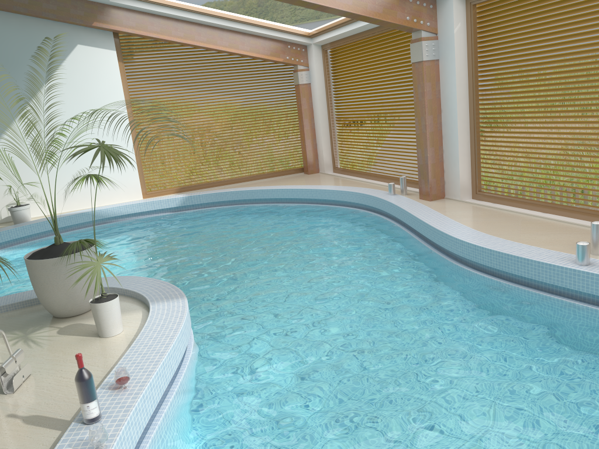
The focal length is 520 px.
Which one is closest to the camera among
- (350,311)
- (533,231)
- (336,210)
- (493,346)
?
(493,346)

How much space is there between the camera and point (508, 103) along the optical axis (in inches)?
295

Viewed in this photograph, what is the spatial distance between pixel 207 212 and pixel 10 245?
3760 mm

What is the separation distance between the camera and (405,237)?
7480mm

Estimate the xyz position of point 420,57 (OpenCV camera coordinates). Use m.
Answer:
(1.85, -2.55, 7.93)

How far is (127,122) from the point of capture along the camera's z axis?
11.4 metres

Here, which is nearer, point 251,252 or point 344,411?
point 344,411

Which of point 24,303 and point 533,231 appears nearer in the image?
point 24,303

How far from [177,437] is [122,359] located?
0.80 metres

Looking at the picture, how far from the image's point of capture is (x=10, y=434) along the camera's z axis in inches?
127

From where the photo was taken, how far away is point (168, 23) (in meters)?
11.1

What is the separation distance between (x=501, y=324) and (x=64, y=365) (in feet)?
11.9

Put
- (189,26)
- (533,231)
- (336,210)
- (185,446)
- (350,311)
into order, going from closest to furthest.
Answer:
(185,446)
(350,311)
(533,231)
(336,210)
(189,26)

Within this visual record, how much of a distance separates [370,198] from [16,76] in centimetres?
755

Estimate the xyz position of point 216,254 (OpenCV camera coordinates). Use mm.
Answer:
(-1229, 439, 7702)

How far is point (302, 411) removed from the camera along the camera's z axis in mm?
3560

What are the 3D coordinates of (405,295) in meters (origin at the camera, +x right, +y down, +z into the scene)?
(1.10, 0.73, 5.36)

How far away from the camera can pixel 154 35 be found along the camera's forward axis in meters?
11.0

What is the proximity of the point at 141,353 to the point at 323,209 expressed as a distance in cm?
641

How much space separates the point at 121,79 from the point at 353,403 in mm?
9923

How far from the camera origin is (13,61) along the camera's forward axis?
10414 millimetres

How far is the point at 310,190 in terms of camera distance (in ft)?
34.2
